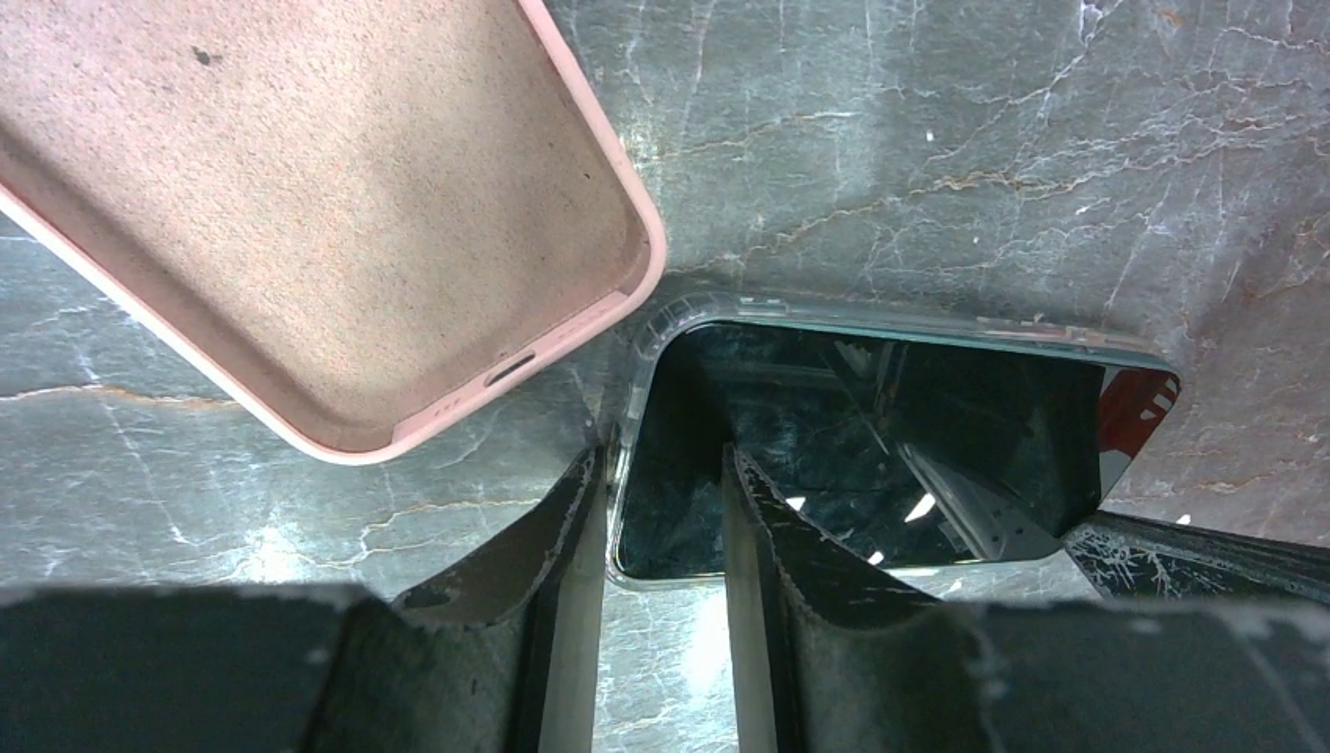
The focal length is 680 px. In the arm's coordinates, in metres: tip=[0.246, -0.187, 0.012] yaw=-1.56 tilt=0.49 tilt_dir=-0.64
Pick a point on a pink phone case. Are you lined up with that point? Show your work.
Pink phone case: at (325, 176)
Going straight down, the gripper lands at: (667, 462)
Offset right in the picture ≈ -0.055 m
Offset up in the picture ≈ 0.065 m
Picture right, in the arm's axes = (cos(yaw), sin(yaw)) = (cos(-1.56), sin(-1.56)) = (0.011, -1.000)
Picture up, in the arm's axes = (-sin(yaw), cos(yaw)) = (1.000, 0.011)
Move = offset right × picture right + offset up × picture up = -0.055 × (0.011, -1.000) + 0.065 × (1.000, 0.011) = (0.064, 0.056) m
Goal = tip + move = (0.246, -0.187) + (0.064, 0.056) = (0.310, -0.131) m
Length of the move = √(0.064² + 0.056²) = 0.085 m
Lined up (within 0.02 m)? 0.085 ≥ 0.02, so no
